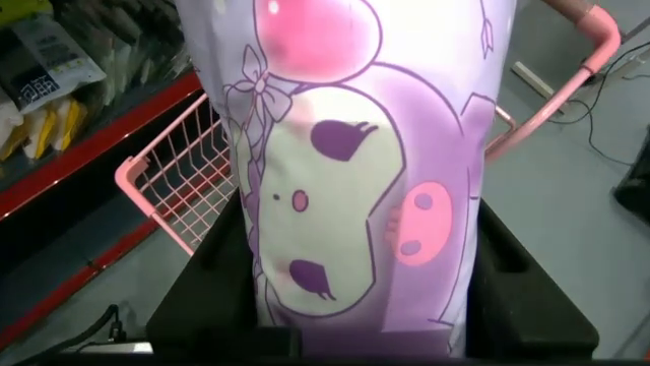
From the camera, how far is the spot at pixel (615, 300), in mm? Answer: 1280 millimetres
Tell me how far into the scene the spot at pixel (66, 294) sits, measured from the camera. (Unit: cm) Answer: 95.6 centimetres
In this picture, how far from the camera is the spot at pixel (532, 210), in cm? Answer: 132.4 centimetres
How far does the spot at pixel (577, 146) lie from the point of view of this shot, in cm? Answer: 145.2 centimetres
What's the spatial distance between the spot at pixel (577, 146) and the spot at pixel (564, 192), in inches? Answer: 9.6 inches
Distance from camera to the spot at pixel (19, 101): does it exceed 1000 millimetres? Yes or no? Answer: No
